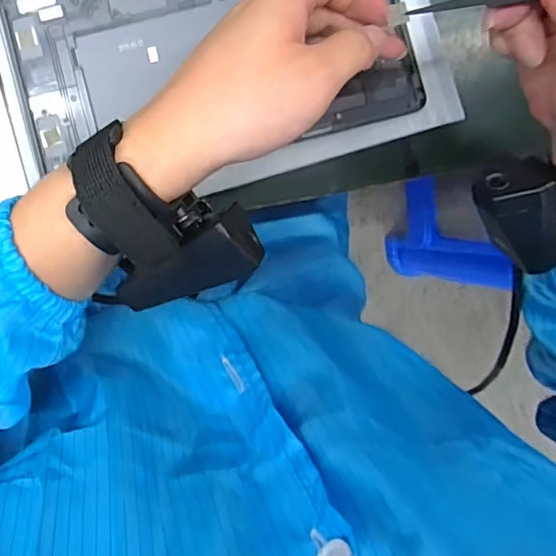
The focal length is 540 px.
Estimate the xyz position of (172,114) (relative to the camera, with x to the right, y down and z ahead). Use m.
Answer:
(-0.043, -0.066, 0.208)

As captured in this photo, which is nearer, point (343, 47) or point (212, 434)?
point (343, 47)

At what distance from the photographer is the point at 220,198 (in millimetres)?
350

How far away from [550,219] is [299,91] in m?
0.17

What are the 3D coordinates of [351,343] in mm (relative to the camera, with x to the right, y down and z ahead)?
(39, 33, 349)

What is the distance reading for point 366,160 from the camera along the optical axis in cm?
36.8

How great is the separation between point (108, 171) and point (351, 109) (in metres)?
0.20

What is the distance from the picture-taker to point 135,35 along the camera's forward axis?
1.046ft

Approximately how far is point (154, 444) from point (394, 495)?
0.10 metres

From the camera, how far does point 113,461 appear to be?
0.25 m

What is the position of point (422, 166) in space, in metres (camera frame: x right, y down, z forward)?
(0.094, -0.078, 0.382)

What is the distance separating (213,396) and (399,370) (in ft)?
0.35

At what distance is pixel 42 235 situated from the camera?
8.81 inches

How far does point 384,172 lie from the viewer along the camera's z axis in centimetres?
37.4

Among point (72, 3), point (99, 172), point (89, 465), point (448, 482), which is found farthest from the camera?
point (72, 3)

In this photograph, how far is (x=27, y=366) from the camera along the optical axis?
0.24 meters

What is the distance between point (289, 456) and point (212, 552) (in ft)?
0.17

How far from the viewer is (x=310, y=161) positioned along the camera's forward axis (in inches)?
14.05

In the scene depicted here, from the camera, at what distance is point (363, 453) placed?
0.846ft

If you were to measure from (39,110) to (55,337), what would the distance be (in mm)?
156

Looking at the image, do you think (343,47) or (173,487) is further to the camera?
(173,487)

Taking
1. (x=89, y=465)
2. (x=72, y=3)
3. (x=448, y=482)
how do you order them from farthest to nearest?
(x=72, y=3) → (x=448, y=482) → (x=89, y=465)

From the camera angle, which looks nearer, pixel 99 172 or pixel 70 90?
pixel 99 172
